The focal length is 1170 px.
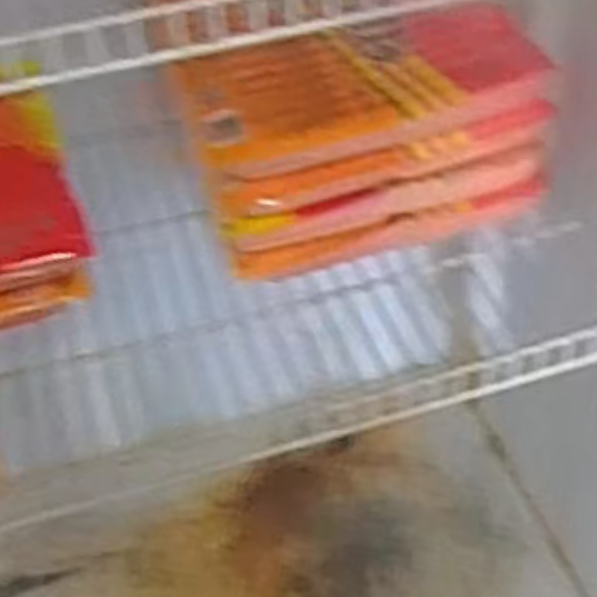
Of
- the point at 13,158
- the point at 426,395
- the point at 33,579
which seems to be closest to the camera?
the point at 426,395

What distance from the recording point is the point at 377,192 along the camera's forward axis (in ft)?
2.90

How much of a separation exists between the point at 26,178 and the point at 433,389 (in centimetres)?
35.1

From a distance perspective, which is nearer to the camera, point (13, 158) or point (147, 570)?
point (13, 158)

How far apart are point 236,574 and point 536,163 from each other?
57.2cm

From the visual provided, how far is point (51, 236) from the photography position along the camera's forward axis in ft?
2.93

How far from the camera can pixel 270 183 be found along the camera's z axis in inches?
33.61

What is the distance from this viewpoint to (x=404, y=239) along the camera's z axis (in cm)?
92.8

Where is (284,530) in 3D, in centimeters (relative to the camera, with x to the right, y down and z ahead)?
(-1.3, 24.8, 129.3)

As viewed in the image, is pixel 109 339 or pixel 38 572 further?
pixel 38 572

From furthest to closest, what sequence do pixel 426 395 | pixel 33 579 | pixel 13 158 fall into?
pixel 33 579 > pixel 13 158 > pixel 426 395

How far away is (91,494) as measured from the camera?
132.4cm

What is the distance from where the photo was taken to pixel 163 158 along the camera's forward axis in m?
1.03

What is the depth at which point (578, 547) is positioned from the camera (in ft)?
3.85

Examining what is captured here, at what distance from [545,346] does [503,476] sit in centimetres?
52.1

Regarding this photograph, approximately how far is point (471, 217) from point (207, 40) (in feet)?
1.32

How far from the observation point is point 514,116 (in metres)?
0.86

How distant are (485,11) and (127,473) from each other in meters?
0.72

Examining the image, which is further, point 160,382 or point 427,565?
point 427,565

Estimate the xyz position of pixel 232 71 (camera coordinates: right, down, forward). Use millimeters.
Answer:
(-50, -173, 883)

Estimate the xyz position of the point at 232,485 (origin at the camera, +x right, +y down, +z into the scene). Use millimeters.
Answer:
(-72, 207, 1338)

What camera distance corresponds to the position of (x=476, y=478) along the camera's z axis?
1.31m

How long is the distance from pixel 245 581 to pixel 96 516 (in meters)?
0.18
